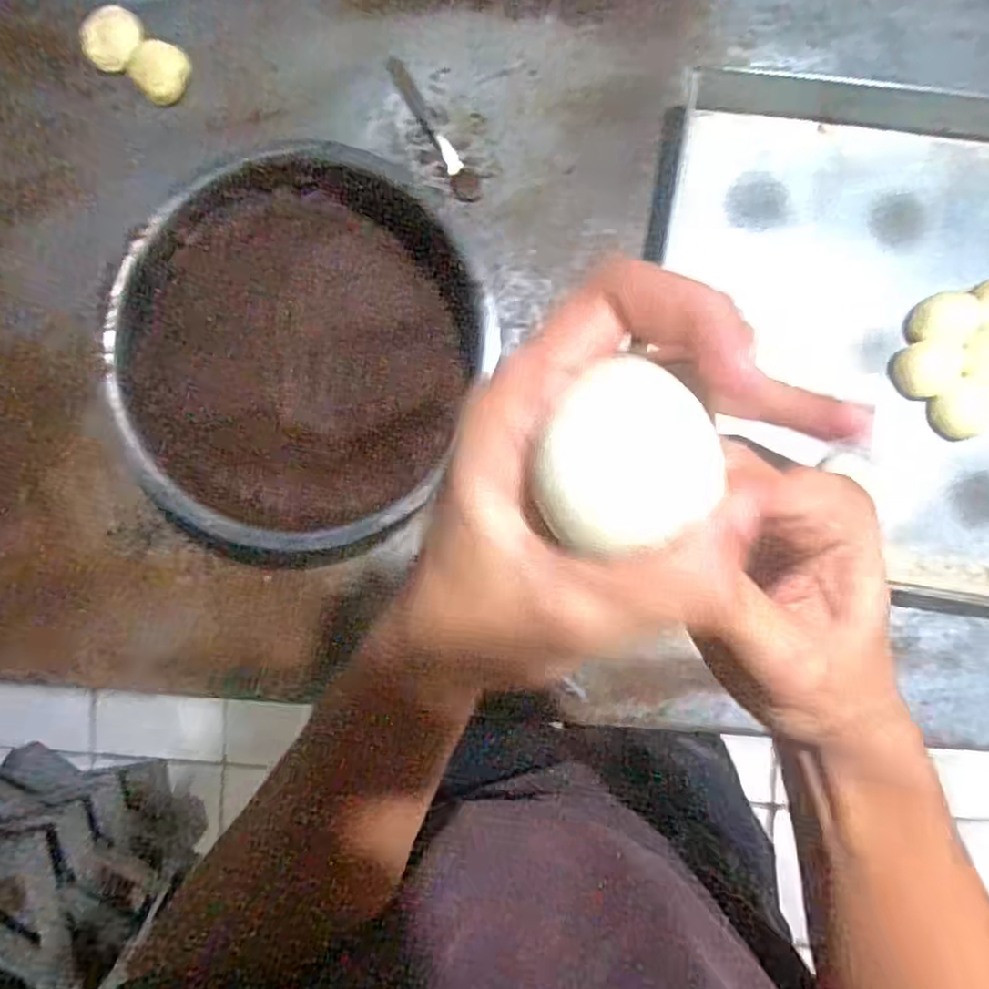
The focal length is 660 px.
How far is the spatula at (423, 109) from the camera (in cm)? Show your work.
Edges: (389, 58), (458, 173)
Real size ≈ 14.3 cm
Apparent size = √((458 − 389)² + (173 − 58)²) = 134 px
Depth = focal length × real size ÷ apparent size = 660 × 14.3 ÷ 134 = 70.4 cm
